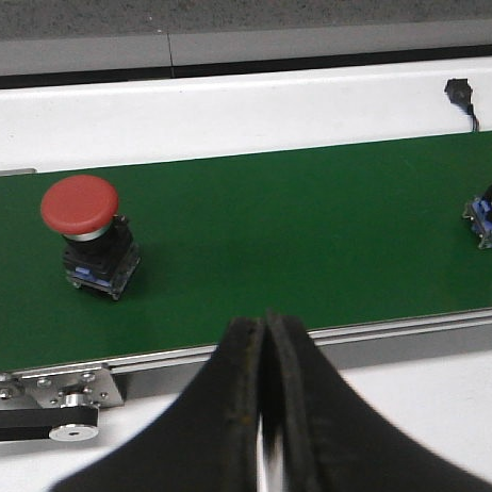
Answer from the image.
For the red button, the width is 4 centimeters.
